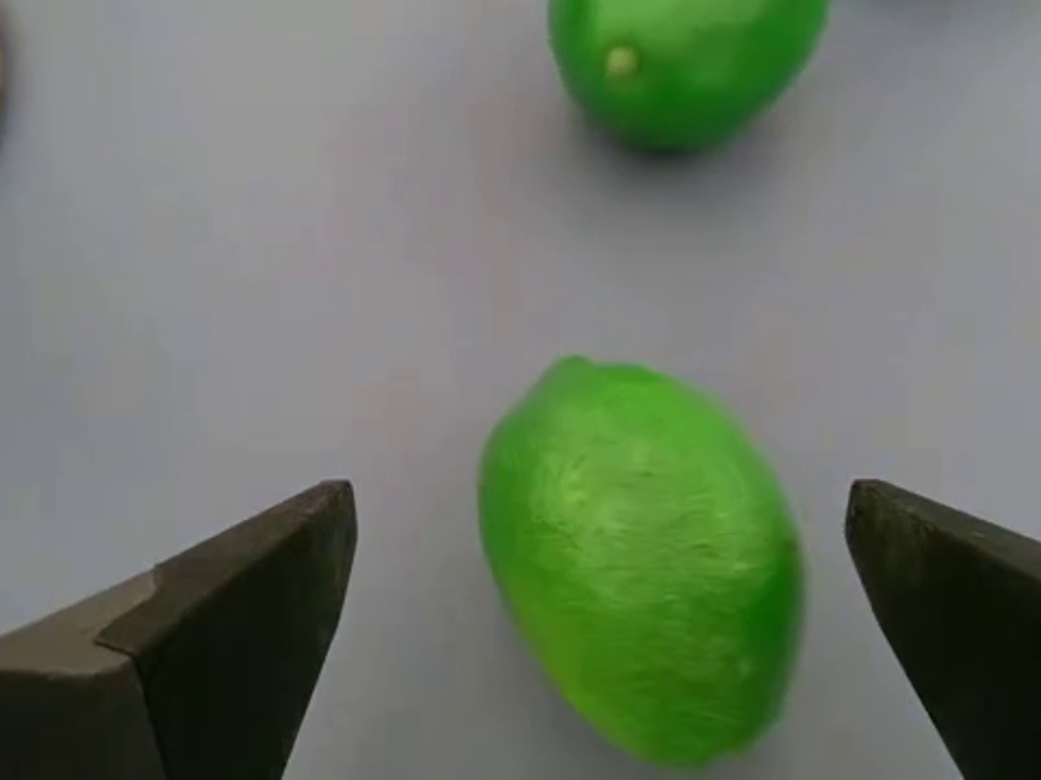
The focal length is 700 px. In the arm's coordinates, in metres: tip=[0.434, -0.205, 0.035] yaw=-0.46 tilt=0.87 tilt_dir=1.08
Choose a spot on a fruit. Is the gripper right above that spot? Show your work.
Fruit: pixel (638, 531)
Going straight down, the gripper lands at: (595, 518)
Offset right in the picture: about 0.005 m
Offset up in the picture: about -0.004 m
Picture right, in the arm's axes = (cos(yaw), sin(yaw)) = (cos(-0.46), sin(-0.46)) = (0.896, -0.444)
Picture up, in the arm's axes = (-sin(yaw), cos(yaw)) = (0.444, 0.896)
Move = offset right * picture right + offset up * picture up = 0.005 * (0.896, -0.444) + (-0.004) * (0.444, 0.896) = (0.003, -0.006) m
New position = tip + move = (0.434, -0.205) + (0.003, -0.006) = (0.437, -0.211) m
Length of the move = sqrt(0.003^2 + (-0.006)^2) = 0.007 m
Lined up (within 0.02 m)? 0.007 < 0.02, so yes
